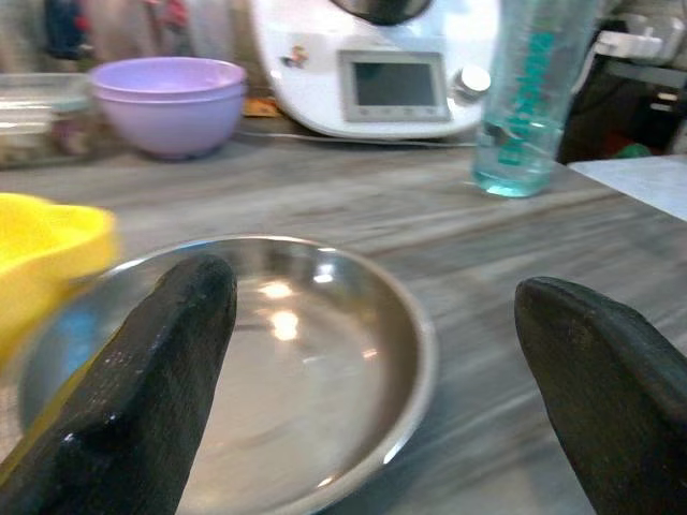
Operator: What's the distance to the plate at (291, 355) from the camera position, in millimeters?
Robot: Somewhere near 213 mm.
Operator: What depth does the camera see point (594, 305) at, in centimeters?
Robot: I'd estimate 7.9 cm.
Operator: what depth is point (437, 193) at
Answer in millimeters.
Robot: Its depth is about 397 mm.
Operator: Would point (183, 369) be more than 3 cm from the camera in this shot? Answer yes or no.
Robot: yes
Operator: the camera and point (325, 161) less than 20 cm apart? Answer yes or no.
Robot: no
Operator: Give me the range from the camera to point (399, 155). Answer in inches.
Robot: About 18.9 in from the camera.
